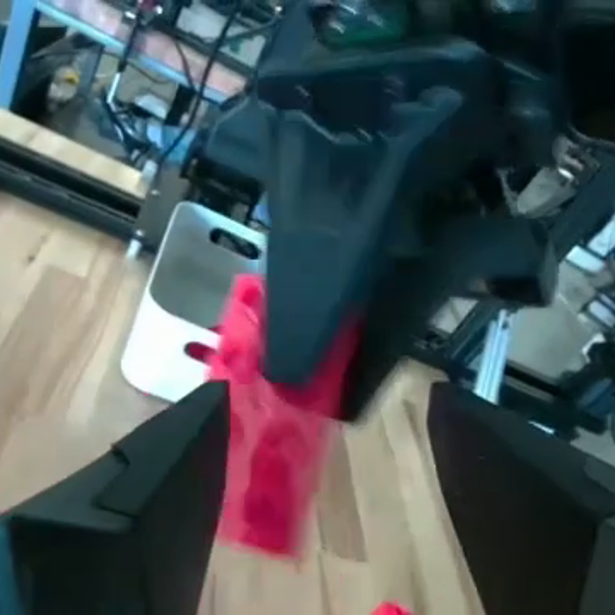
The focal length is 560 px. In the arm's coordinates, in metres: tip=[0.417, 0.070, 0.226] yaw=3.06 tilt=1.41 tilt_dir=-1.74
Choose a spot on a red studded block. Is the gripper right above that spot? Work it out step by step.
Red studded block: at (282, 426)
Where the gripper would land: (249, 537)
Error right in the image: about -0.001 m
Error up in the image: about 0.019 m
Image right, in the arm's axes = (cos(yaw), sin(yaw)) = (cos(3.06), sin(3.06)) = (-0.997, 0.082)
Image up, in the arm's axes = (-sin(yaw), cos(yaw)) = (-0.082, -0.997)
Move = error right * image right + error up * image up = -0.001 * (-0.997, 0.082) + 0.019 * (-0.082, -0.997) = (-0.001, -0.019) m
Target = tip + move = (0.417, 0.070) + (-0.001, -0.019) = (0.416, 0.051) m
Length of the move = sqrt((-0.001)^2 + (-0.019)^2) = 0.019 m
Lined up (within 0.02 m)? 0.019 < 0.02, so yes
